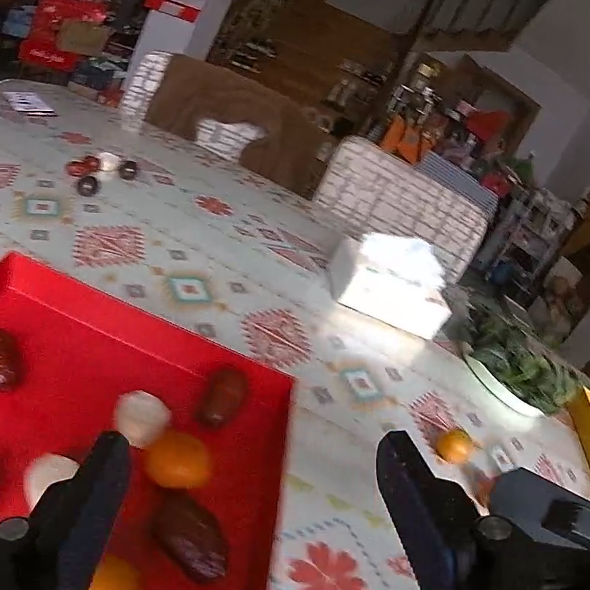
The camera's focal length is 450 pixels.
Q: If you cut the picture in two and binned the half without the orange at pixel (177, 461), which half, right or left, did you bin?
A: Right.
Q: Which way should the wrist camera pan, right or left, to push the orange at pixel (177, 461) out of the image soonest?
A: Right.
